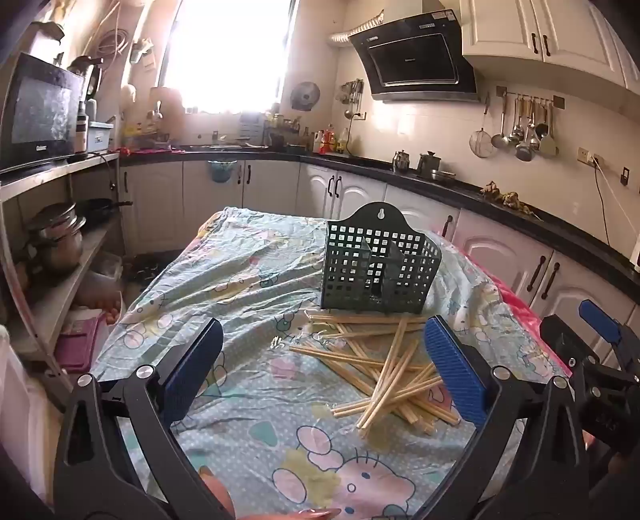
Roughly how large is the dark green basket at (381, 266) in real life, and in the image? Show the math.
Actual span: about 17.6 cm
Edges: (378, 311), (386, 203)
Apparent span = sqrt((386 - 378)^2 + (311 - 203)^2) = 108 px
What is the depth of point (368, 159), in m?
1.382
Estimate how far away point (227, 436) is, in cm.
17.0
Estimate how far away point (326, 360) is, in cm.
27.9
